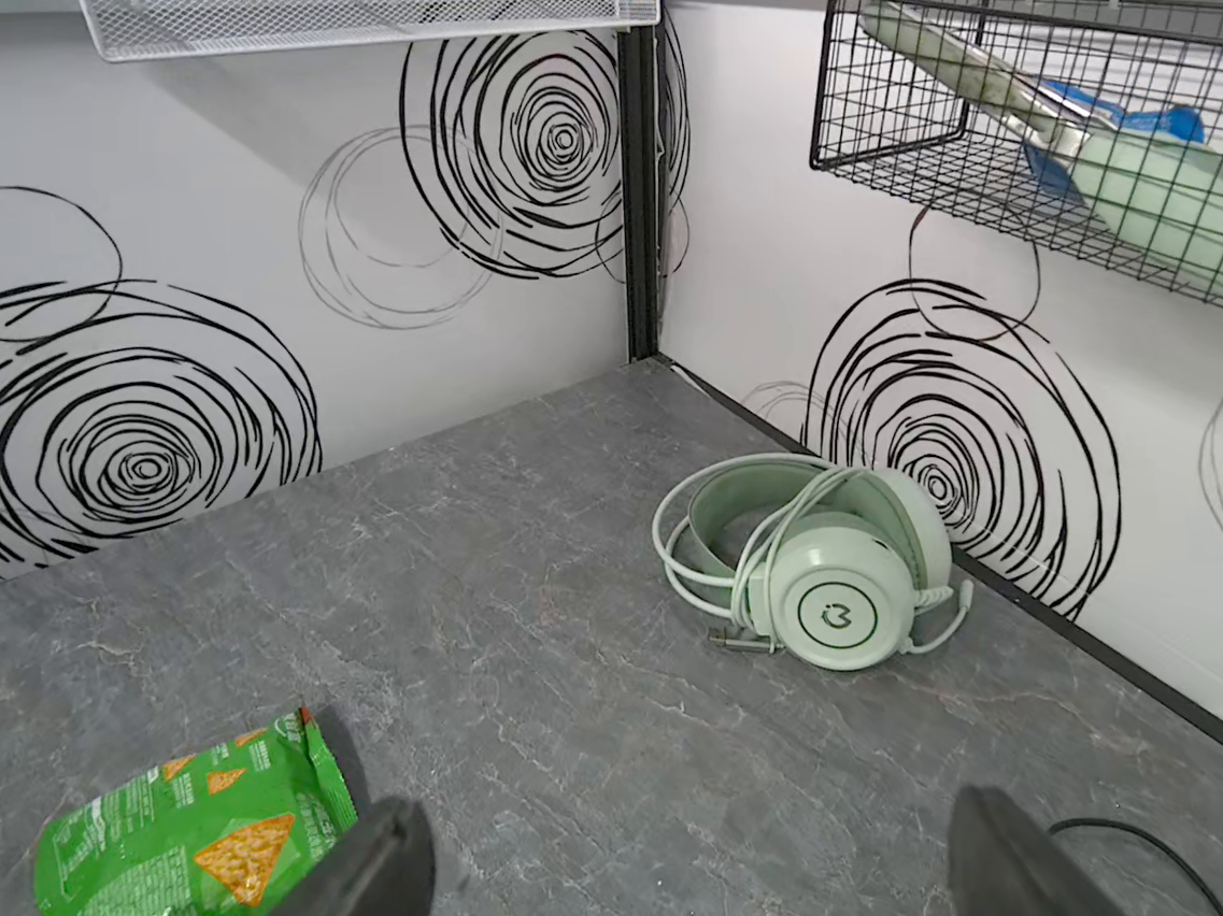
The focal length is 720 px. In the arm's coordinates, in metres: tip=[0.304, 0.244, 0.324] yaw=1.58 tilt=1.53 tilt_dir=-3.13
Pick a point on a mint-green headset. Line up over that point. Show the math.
Mint-green headset: at (836, 603)
Spot straight below the gripper: below the picture
Offset right in the picture ≈ 0.112 m
Offset up in the picture ≈ 0.298 m
Picture right, in the arm's axes = (cos(yaw), sin(yaw)) = (cos(1.58), sin(1.58)) = (-0.009, 1.000)
Picture up, in the arm's axes = (-sin(yaw), cos(yaw)) = (-1.000, -0.009)
Move = offset right * picture right + offset up * picture up = 0.112 * (-0.009, 1.000) + 0.298 * (-1.000, -0.009) = (-0.299, 0.109) m
New position = tip + move = (0.304, 0.244) + (-0.299, 0.109) = (0.005, 0.353) m
Distance to move = sqrt((-0.299)^2 + 0.109^2) = 0.318 m
Lined up before moving (within 0.02 m)? 0.318 >= 0.02, so no
